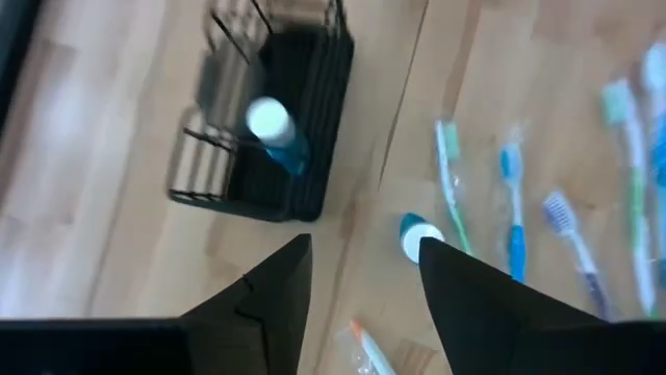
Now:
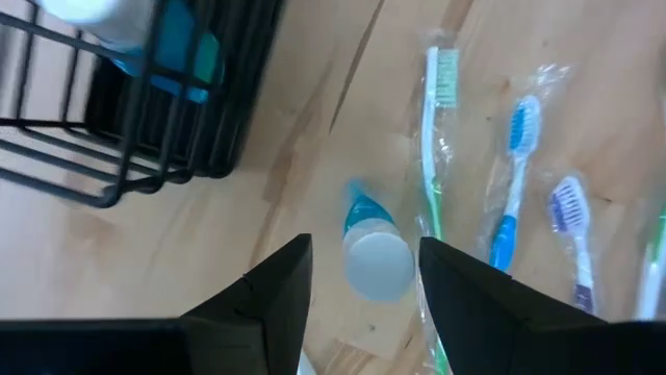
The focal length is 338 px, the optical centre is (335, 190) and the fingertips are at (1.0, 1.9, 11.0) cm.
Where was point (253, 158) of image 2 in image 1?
[330, 208]
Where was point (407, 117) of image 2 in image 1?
[430, 168]
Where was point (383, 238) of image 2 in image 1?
[421, 228]
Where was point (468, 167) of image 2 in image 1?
[479, 196]
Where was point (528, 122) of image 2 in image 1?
[512, 158]
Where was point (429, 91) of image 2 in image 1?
[441, 148]
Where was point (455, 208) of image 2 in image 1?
[475, 224]
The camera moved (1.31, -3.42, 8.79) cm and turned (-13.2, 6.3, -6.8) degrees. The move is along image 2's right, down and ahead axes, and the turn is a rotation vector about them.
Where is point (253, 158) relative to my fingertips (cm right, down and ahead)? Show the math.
In image 1: (330, 208)
Lens distortion: small
With the camera's turn undone = (330, 208) rotated by (13.2, -6.3, 6.8) degrees = (295, 126)
Disparity in x = 295 - 253 = 42 px
Pixels from centre = 295 - 335 = -40 px
Depth = (focal length * move right - pixels from centre * move ahead) / disparity = (338 * 1.31 - (-40) * 8.79) / 42 = (442.78 - (-351.6)) / 42 = 794.38 / 42 = 18.9 cm
Right of the camera = (x - centre x) * depth / focal length = (253 - 335) * 18.9 / 338 = -4.6 cm
Down from the camera = (y - centre y) * depth / focal length = (158 - 190) * 18.9 / 338 = -1.8 cm
From the fingertips = (right, down, depth) - fingertips = (-4.6, -1.8, 18.9) - (1.0, 1.9, 11.0) = (-5.6, -3.7, 7.9) cm
Between the fingers? no
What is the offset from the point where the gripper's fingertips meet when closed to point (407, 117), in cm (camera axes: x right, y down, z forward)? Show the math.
In image 1: (430, 168)
Lens distortion: small
With the camera's turn undone = (430, 168) rotated by (13.2, -6.3, 6.8) degrees = (400, 98)
Disparity in y = 98 - 117 = -19 px
Pixels from centre = 98 - 190 = -92 px
Depth = (focal length * move down - pixels from centre * move ahead) / disparity = (338 * (-3.42) - (-92) * 8.79) / (-19) = (-1155.96 - (-808.68)) / (-19) = -347.28 / (-19) = 18.3 cm
Right of the camera = (x - centre x) * depth / focal length = (407 - 335) * 18.3 / 338 = 3.9 cm
Down from the camera = (y - centre y) * depth / focal length = (117 - 190) * 18.3 / 338 = -4.0 cm
From the fingertips = (right, down, depth) - fingertips = (3.9, -4.0, 18.3) - (1.0, 1.9, 11.0) = (2.9, -5.9, 7.3) cm
Between the fingers? no
